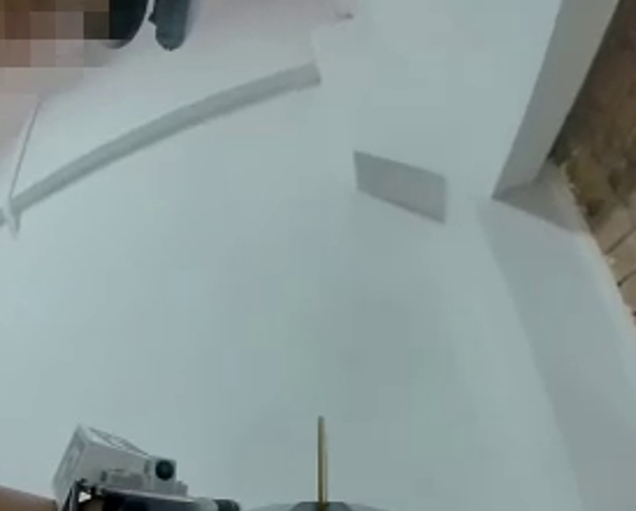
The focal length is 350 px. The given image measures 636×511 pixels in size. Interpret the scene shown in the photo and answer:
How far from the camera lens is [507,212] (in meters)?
0.647

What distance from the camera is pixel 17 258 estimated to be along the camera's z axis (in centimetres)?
110.9

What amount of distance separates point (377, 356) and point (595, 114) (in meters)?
0.612

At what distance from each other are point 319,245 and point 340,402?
0.394 m

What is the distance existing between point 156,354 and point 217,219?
1.327 ft

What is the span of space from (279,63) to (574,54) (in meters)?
1.016

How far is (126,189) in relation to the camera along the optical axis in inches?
44.87

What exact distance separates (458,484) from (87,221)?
1327mm

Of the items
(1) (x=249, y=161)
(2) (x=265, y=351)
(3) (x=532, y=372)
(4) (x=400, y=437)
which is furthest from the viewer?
(1) (x=249, y=161)

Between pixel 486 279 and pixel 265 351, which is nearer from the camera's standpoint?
pixel 486 279

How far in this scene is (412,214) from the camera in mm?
882

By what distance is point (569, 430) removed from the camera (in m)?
0.440

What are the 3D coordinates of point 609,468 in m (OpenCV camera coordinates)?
(0.478, 0.316, 0.391)

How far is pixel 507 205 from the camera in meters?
0.654

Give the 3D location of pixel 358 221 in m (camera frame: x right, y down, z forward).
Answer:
(0.102, -0.087, 0.900)

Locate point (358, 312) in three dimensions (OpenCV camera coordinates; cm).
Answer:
(9.2, 12.6, 78.0)

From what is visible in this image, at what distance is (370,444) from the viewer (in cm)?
62.9

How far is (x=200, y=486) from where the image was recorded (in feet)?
2.096

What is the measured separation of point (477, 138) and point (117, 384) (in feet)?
3.277

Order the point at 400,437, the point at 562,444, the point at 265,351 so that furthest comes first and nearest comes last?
1. the point at 265,351
2. the point at 400,437
3. the point at 562,444

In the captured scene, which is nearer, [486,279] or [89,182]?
[486,279]

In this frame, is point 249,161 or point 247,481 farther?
point 249,161

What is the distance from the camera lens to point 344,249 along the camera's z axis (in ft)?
2.849
